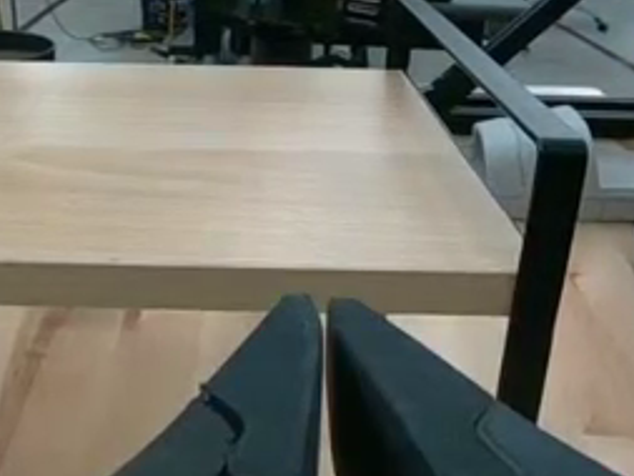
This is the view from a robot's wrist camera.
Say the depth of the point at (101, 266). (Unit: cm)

approx. 20 cm

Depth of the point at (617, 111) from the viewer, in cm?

approx. 75 cm

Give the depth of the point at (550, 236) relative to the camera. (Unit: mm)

approx. 193 mm

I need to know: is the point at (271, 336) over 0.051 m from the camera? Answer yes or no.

yes

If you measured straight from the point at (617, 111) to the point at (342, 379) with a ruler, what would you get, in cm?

approx. 72 cm

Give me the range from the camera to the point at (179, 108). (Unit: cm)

approx. 31 cm

